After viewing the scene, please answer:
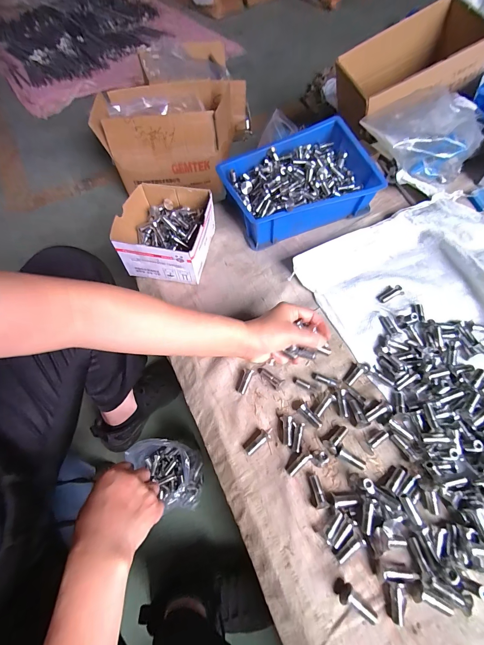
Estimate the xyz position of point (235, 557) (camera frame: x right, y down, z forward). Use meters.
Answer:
(-0.012, 0.413, 0.513)

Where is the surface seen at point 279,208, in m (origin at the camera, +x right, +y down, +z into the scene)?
(0.063, -0.192, 0.493)

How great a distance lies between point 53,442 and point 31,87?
7.078 feet

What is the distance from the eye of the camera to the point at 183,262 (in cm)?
45.4

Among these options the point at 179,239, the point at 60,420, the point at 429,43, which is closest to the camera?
the point at 60,420

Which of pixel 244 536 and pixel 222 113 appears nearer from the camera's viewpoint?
pixel 244 536

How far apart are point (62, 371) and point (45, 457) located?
11.7cm

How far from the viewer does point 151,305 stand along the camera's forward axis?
332 mm

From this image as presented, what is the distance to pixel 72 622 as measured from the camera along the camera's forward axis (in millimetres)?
220

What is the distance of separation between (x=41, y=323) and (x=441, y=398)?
0.471 meters

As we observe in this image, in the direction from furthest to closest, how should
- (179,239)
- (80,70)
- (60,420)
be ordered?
(80,70)
(179,239)
(60,420)

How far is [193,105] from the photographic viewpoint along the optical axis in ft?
3.395

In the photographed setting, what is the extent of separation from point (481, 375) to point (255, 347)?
0.303 m

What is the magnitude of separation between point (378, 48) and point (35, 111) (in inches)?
66.99

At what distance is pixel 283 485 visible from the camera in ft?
1.157

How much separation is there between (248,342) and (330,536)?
0.760 feet

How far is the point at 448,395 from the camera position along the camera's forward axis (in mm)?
384

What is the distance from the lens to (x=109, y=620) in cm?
22.9

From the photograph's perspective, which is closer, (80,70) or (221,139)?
(221,139)

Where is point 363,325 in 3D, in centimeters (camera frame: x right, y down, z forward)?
(18.9, 0.5, 45.6)

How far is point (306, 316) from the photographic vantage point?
1.279 feet

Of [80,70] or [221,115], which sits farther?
[80,70]

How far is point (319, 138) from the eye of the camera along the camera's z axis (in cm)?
56.3
